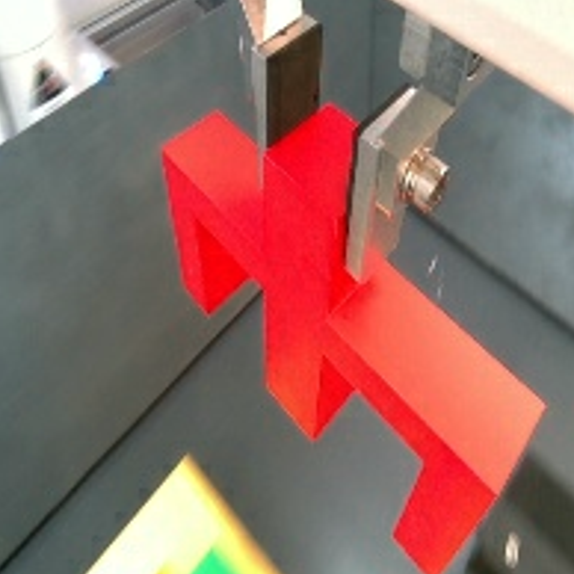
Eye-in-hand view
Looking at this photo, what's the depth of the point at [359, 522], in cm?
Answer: 38.7 cm
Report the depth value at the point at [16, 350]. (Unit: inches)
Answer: 14.7 in
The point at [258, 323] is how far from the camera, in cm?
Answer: 48.8 cm
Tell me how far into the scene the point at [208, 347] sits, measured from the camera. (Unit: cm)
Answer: 47.3 cm
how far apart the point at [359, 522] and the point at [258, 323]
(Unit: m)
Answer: 0.181 m
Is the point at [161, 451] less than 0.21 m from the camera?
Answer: No
